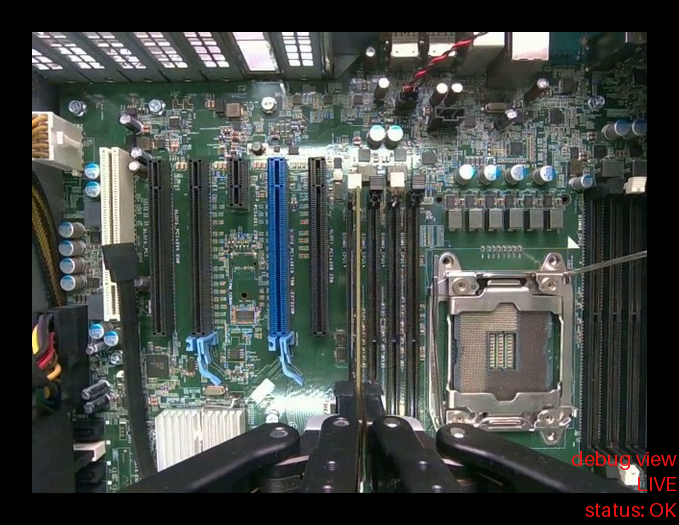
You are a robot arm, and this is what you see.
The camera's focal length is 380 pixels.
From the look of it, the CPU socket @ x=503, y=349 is 0.198 metres from the camera.
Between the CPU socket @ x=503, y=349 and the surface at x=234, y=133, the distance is 0.181 metres.
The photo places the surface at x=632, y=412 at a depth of 0.200 metres.
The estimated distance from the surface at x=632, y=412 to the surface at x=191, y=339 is 0.234 metres.
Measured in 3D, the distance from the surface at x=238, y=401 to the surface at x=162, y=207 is 0.110 metres.
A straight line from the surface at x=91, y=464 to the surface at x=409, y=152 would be 0.236 metres long.
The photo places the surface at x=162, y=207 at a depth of 0.195 metres.
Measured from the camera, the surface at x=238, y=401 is 0.202 metres away.
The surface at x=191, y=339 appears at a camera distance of 0.187 metres.
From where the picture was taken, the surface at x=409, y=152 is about 0.198 metres away.
